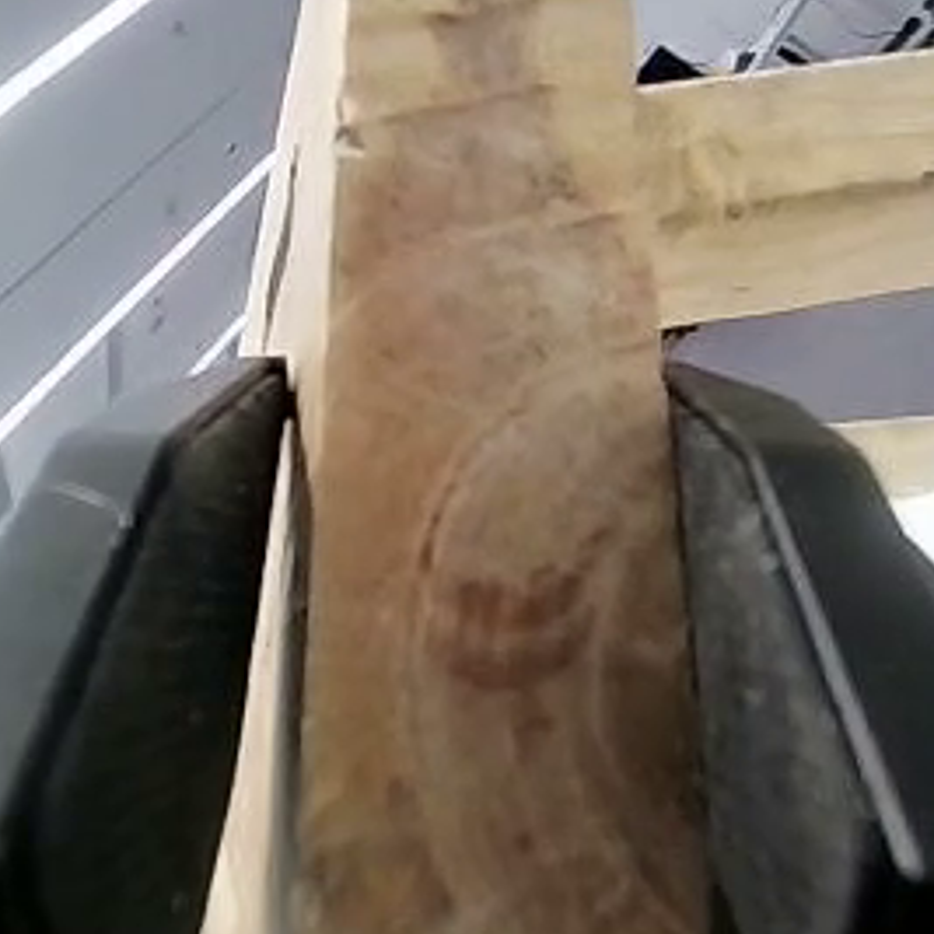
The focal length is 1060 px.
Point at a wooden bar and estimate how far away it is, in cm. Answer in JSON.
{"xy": [501, 886], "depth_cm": 7.5}
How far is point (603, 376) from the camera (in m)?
0.092
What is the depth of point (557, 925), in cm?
7.5
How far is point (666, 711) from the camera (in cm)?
8.2
